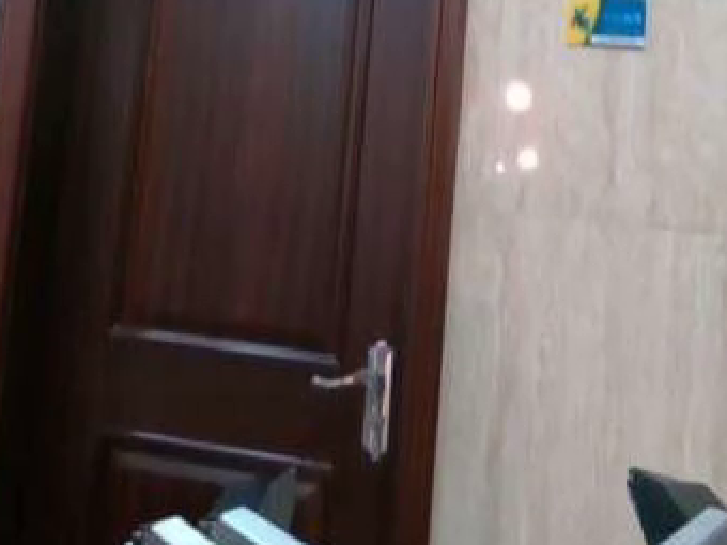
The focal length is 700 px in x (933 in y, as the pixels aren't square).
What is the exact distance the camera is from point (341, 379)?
1.164 meters

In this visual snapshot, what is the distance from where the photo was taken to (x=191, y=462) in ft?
4.083

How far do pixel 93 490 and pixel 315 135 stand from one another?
0.616m

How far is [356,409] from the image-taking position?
3.887ft

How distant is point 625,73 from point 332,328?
0.576m

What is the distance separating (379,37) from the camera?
1240mm

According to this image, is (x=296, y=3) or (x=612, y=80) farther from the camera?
(x=296, y=3)

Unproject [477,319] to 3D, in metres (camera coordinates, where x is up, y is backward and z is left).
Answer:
(-0.053, -1.061, -0.179)

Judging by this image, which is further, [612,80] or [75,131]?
[75,131]

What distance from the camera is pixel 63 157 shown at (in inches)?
52.78

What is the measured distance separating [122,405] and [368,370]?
453mm

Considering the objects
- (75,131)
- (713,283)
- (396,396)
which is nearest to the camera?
(713,283)

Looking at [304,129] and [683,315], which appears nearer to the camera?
[683,315]

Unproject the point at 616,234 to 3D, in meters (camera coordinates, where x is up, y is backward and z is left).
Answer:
(0.045, -1.026, -0.388)

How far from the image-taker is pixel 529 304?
1.045 metres

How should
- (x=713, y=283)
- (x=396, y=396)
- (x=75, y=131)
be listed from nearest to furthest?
1. (x=713, y=283)
2. (x=396, y=396)
3. (x=75, y=131)

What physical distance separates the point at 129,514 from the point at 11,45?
2.126 ft

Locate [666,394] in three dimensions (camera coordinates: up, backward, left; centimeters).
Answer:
(-13.4, -98.8, -44.8)

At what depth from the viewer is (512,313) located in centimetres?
105.0

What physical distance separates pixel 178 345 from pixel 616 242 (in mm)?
763

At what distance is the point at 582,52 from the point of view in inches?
41.91

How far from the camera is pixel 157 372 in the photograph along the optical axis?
1.273 meters

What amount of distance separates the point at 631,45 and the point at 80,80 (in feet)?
3.281
